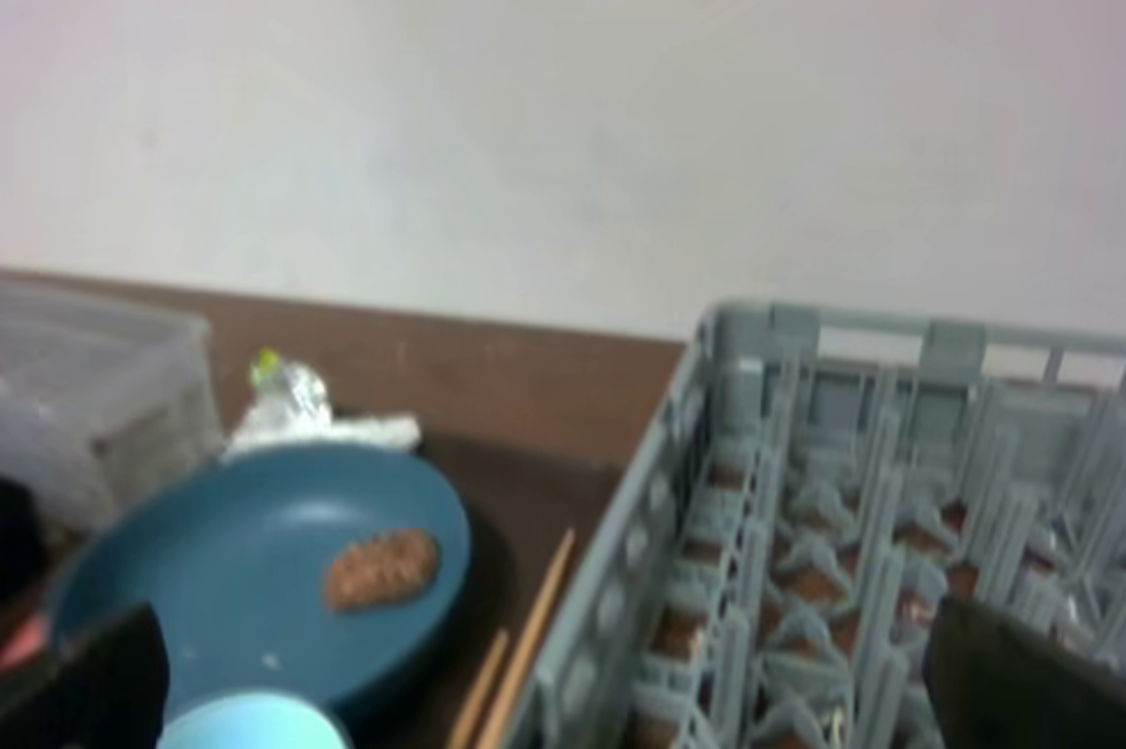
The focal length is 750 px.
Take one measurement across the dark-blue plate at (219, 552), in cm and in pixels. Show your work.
Physical size ~ 19.5 cm
Edge pixels: (65, 579), (460, 584)
Size in pixels = sqrt((460 - 65)**2 + (584 - 579)**2) = 395 px
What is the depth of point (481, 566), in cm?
42.0
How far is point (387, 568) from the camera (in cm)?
38.6
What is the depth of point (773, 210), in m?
0.58
